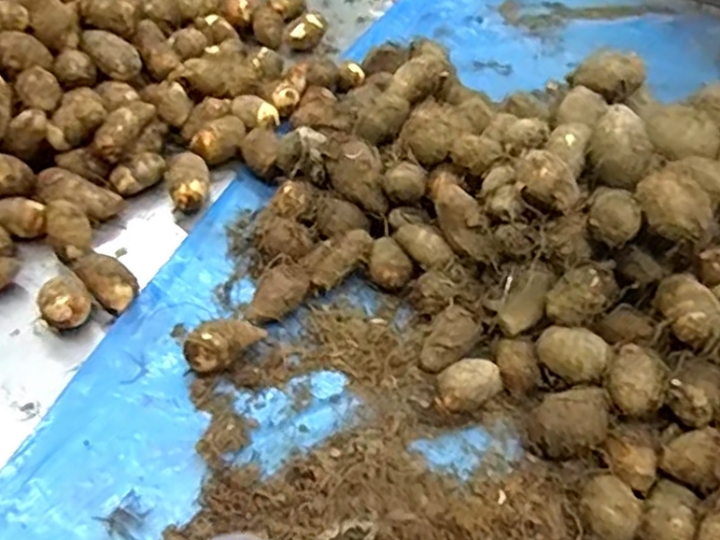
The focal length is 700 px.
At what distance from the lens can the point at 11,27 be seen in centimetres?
60.5

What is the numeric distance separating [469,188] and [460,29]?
15.20 inches

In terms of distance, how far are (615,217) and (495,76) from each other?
37.8 cm

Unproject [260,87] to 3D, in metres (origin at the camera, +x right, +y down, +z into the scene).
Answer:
(-0.100, -0.182, 0.699)

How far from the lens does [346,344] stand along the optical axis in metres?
0.534

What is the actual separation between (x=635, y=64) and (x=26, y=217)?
0.506 metres

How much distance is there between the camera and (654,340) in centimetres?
47.9

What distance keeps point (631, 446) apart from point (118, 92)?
1.716 ft

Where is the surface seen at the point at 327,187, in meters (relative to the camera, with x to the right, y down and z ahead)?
(-0.028, -0.070, 0.597)

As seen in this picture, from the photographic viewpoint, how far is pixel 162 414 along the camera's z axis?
0.488 m

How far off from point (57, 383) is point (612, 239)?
0.399 m

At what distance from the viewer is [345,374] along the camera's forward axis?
0.522 meters

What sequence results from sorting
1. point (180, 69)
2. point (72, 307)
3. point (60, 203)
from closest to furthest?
point (72, 307) < point (60, 203) < point (180, 69)

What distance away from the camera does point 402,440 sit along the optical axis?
1.608ft

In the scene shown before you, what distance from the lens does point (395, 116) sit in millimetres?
619

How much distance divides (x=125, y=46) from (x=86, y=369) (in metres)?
0.311

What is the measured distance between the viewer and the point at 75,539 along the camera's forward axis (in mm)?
423

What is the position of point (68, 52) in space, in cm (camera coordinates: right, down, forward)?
(-25.7, -19.1, 61.4)

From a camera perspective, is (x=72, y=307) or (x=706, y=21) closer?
(x=72, y=307)

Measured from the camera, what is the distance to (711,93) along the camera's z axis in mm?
544

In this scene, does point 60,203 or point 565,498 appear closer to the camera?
point 565,498

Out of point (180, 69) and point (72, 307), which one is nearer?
point (72, 307)

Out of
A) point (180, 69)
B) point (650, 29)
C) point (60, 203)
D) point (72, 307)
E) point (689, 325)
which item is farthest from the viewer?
point (650, 29)
